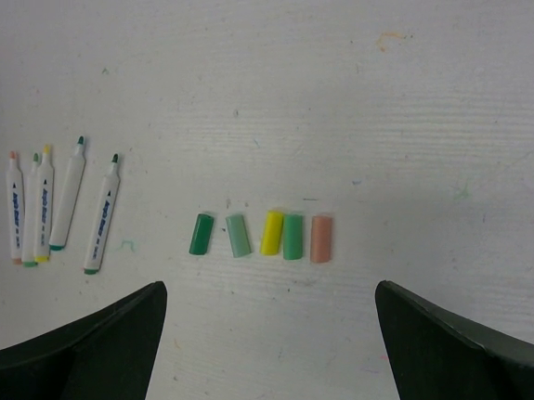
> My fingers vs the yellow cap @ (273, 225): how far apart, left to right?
From here, 1 mm to the right.
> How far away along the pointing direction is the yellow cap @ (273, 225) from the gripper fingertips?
81 mm forward.
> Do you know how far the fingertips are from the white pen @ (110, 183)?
About 213 mm straight-line.
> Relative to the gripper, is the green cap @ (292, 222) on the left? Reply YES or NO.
NO
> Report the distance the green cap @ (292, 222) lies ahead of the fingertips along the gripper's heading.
Still 79 mm.
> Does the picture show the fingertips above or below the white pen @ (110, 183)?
In the picture, the fingertips are below the white pen @ (110, 183).
